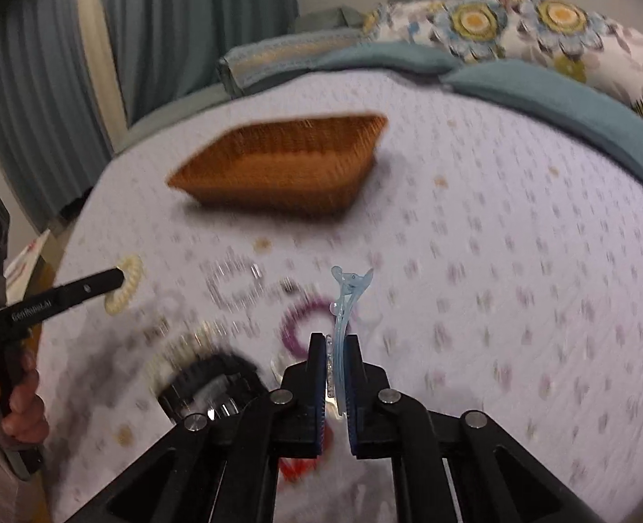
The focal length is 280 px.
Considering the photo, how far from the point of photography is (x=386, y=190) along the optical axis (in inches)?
12.50

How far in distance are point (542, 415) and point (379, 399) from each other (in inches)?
5.47

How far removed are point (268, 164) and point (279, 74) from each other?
0.888 m

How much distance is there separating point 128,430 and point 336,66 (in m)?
1.198

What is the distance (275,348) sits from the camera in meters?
0.202

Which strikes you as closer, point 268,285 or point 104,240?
point 268,285

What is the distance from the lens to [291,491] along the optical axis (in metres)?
0.120

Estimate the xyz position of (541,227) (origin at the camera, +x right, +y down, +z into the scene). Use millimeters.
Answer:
(236, -39, 232)

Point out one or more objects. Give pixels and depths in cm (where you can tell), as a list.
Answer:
- light blue hair clip [342, 313]
- clear beaded bracelet [234, 290]
- red cord [302, 458]
- black watch [211, 385]: 12.8 cm

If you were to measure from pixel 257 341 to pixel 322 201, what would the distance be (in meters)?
0.148

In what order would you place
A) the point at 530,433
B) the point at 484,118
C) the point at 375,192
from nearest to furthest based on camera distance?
the point at 530,433 < the point at 375,192 < the point at 484,118

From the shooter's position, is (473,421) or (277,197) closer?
(473,421)

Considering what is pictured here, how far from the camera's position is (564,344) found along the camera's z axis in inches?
5.56

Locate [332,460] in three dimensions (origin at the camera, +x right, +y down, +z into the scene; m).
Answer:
(0.005, 0.114, 0.132)

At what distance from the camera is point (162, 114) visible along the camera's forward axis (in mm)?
1399

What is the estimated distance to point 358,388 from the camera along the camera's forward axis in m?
0.083

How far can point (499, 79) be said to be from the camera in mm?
464

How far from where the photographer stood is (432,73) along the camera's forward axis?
622mm
